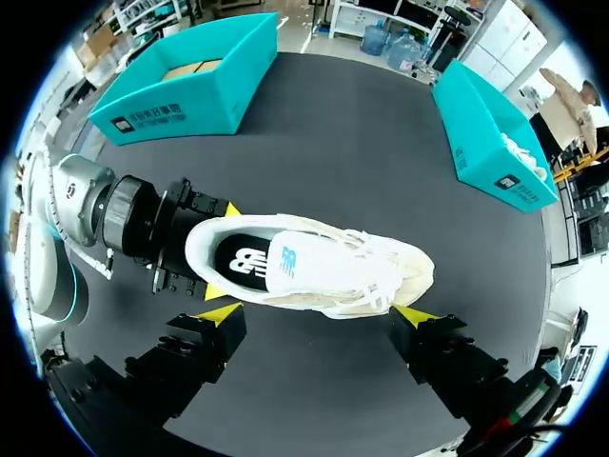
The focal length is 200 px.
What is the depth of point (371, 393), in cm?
23.2
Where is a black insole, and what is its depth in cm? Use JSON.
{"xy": [240, 257], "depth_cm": 21.6}
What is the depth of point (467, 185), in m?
0.33
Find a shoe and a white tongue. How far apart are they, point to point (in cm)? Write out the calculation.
Shoe: pixel (282, 261), depth ≈ 17.2 cm
White tongue: pixel (303, 261), depth ≈ 17.3 cm
Gap in the image plane ≈ 1.8 cm
Depth gap = 17.3 − 17.2 = 0.1 cm
Distance = √(gap in the image plane² + depth gap²) = √(1.8² + 0.1²) = 1.8 cm
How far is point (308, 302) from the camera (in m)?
0.17
